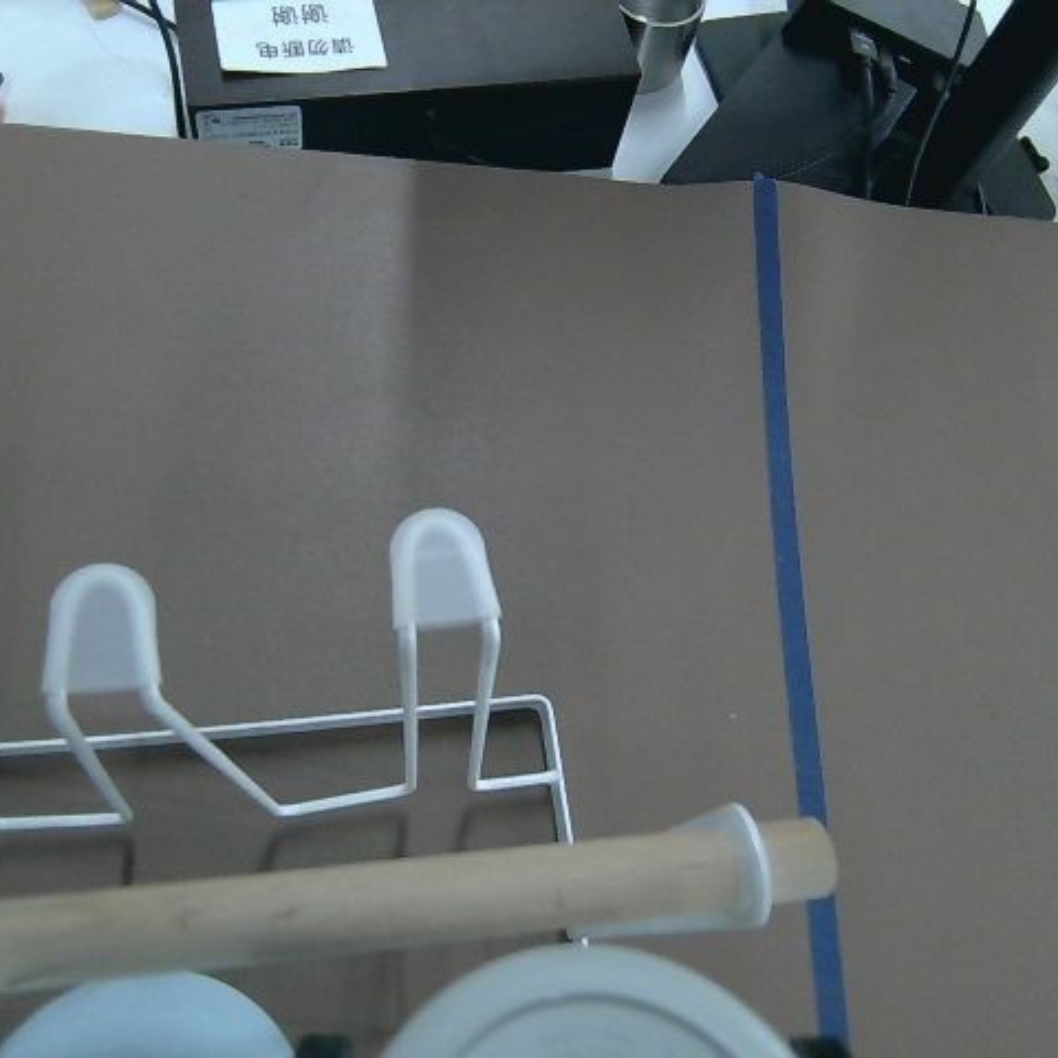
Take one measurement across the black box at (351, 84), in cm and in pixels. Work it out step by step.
Physical span ≈ 22.1 cm
Endpoints: (186, 84), (635, 84)
Apparent span = 635 - 186 = 449 px
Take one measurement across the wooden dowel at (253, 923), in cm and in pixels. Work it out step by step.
Physical span ≈ 1.3 cm
Endpoints: (249, 876), (258, 964)
Apparent span = sqrt((258 - 249)^2 + (964 - 876)^2) = 88 px
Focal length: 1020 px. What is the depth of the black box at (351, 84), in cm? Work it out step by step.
Distance = focal length * physical span / apparent span = 1020 * 22.1 / 449 = 50.2 cm
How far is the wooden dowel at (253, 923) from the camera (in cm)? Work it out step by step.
Distance = focal length * physical span / apparent span = 1020 * 1.3 / 88 = 15.1 cm
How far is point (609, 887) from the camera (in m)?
0.17
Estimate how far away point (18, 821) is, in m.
0.32
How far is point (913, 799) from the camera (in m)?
0.36
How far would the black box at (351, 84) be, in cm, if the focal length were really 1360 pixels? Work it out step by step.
Distance = focal length * physical span / apparent span = 1360 * 22.1 / 449 = 66.9 cm
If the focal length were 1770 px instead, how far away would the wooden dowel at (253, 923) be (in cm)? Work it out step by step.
Distance = focal length * physical span / apparent span = 1770 * 1.3 / 88 = 26.1 cm
